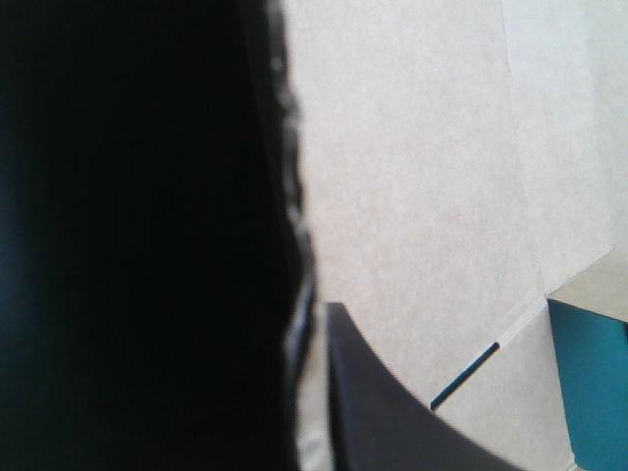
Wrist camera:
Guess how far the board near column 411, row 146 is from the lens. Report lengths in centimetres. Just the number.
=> 20.7
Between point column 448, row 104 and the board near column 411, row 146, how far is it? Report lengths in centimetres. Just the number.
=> 3.6
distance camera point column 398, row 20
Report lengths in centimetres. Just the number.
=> 19.9
